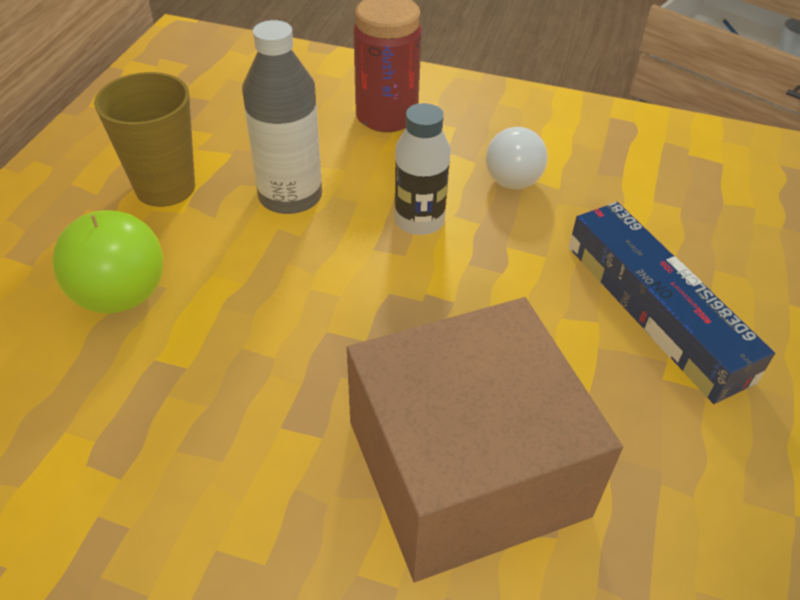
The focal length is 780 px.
| Euclidean distance the jar @ (386, 62) to pixel (551, 418) | 40.9 cm |
| estimated depth of the jar @ (386, 62) | 72.9 cm |
| the box @ (477, 435) vs the bottle @ (422, 171) farther | The bottle |
| pixel (441, 27) farther than pixel (410, 563) by | 171.0 cm |
| pixel (737, 245) distance from lens | 69.2 cm |
| pixel (551, 418) depth (from camera) | 46.0 cm |
| camera range to pixel (643, 287) | 60.6 cm |
